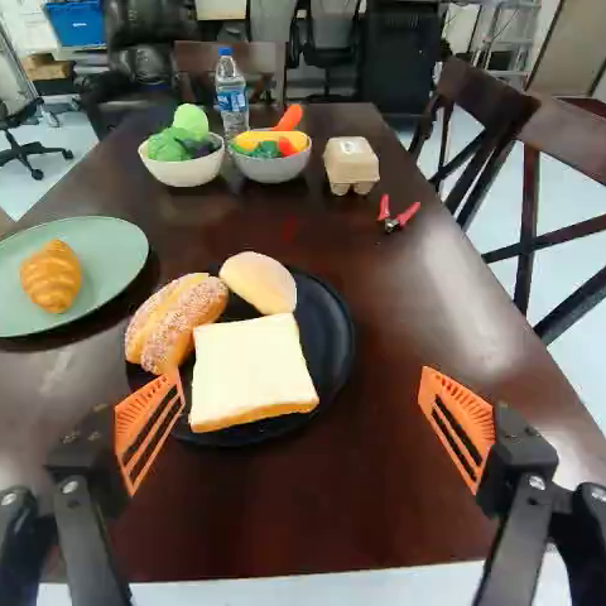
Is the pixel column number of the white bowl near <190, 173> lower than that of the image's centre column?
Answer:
yes
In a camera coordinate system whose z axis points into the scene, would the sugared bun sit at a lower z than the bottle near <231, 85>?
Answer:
yes
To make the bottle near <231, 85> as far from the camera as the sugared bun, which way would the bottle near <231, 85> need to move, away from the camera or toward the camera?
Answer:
toward the camera
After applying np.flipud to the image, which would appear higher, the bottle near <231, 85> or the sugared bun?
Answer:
the sugared bun
